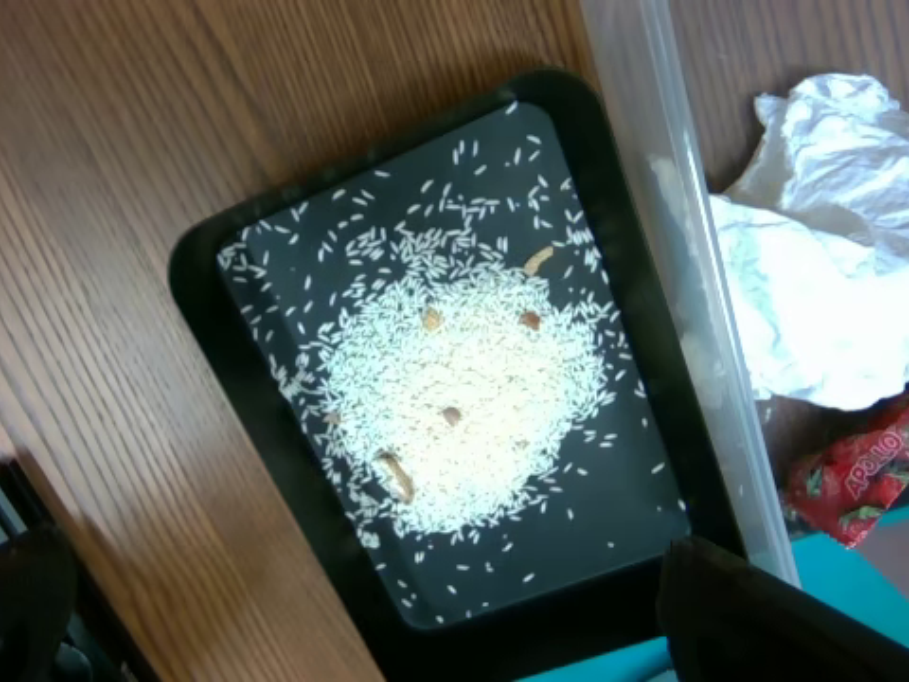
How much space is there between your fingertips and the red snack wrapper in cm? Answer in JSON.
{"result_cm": 27.8}

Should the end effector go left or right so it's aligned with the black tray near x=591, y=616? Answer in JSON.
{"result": "right"}

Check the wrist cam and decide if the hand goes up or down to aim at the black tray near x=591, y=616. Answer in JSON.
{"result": "down"}

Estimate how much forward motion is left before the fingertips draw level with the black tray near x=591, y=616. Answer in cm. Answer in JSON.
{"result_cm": 16.0}

